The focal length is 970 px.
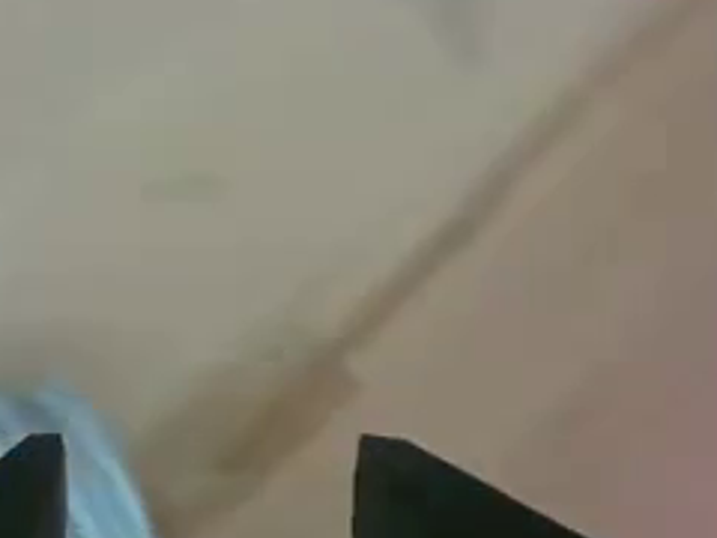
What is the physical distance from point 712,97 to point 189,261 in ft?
0.377

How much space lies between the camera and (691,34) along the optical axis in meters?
0.220

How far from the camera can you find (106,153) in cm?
17.1

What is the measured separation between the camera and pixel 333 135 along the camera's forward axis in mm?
188

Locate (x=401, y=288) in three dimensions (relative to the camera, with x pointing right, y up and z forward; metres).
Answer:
(0.007, -0.004, 0.191)

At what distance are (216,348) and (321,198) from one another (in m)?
0.034

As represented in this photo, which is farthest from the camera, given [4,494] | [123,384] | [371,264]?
[371,264]

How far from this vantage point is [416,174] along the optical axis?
19.4 centimetres

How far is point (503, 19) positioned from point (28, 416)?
0.120 metres

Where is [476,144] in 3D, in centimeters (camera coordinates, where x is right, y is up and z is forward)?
(2.1, 2.4, 19.9)

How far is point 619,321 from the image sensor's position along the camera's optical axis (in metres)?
0.208

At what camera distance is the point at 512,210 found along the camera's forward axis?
20.1cm

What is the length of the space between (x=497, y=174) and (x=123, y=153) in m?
0.073

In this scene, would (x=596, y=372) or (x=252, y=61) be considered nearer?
(x=252, y=61)

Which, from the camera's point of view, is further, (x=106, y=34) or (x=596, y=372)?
(x=596, y=372)

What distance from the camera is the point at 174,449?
0.561 feet

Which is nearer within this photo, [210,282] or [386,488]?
[386,488]

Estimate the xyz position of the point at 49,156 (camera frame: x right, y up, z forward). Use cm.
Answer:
(-5.5, 2.0, 16.7)

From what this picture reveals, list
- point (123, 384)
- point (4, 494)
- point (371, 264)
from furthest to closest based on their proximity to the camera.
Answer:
point (371, 264)
point (123, 384)
point (4, 494)

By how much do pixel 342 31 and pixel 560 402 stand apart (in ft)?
0.272

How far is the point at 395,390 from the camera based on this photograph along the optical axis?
188 millimetres

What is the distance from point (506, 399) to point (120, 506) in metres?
0.079

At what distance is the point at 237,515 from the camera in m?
0.174
